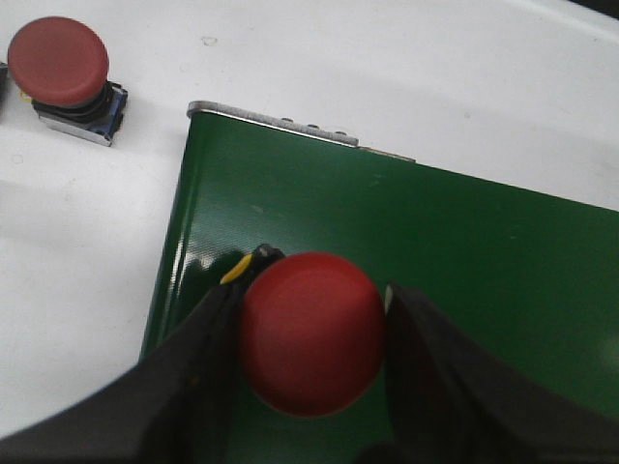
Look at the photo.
depth difference (the spot at pixel (331, 113) farther than the spot at pixel (525, 413)):
23.6 cm.
measured distance the spot at pixel (525, 413) to the spot at pixel (335, 333):
5.2 cm.
farther from lens, the spot at pixel (321, 116) or the spot at pixel (335, 333):
The spot at pixel (321, 116).
the spot at pixel (331, 113) to the spot at pixel (486, 159) dist:
11.5 cm.
